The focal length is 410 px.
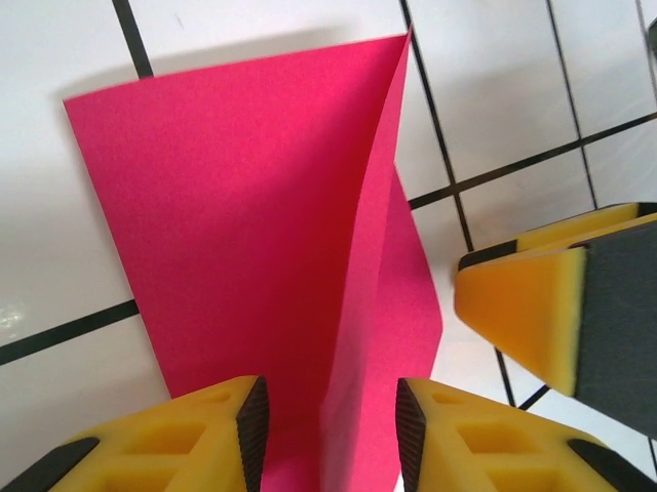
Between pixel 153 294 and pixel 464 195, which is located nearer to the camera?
pixel 153 294

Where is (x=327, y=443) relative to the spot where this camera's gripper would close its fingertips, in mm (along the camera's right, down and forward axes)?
(-1, 24, 27)

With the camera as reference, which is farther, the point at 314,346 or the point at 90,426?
the point at 314,346

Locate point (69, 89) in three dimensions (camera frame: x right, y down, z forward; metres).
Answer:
(-0.062, -0.038, 0.097)

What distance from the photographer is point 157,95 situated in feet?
0.346

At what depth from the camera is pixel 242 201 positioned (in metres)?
0.115

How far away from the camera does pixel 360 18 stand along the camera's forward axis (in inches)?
5.60

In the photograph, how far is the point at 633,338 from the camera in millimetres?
89

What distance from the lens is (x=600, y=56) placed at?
0.225 m

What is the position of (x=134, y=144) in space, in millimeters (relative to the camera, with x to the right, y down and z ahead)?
(-49, -27, 102)

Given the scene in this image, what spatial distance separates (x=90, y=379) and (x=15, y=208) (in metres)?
0.043

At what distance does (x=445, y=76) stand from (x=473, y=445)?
139 millimetres

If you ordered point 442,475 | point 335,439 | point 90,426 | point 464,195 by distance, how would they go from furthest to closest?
point 464,195 → point 335,439 → point 90,426 → point 442,475

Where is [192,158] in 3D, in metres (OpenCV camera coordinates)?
(-0.036, -0.024, 0.109)

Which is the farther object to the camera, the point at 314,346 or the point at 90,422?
the point at 314,346

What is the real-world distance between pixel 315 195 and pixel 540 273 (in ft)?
0.217

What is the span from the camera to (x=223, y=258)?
4.40 inches

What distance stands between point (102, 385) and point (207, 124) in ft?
0.237

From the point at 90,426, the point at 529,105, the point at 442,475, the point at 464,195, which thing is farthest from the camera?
the point at 529,105

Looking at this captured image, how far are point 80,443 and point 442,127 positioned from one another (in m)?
0.150

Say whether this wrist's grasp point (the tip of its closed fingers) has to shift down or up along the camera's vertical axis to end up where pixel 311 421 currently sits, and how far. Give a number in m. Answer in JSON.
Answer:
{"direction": "down", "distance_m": 0.017}

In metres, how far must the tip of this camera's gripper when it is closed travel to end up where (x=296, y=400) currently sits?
0.029

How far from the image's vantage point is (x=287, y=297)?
4.72 inches

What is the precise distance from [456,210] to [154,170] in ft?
0.367

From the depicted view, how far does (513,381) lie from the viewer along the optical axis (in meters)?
0.174

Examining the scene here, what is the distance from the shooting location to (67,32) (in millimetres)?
98

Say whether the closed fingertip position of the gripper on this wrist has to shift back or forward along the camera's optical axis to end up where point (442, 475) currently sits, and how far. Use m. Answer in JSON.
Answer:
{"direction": "back", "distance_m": 0.034}
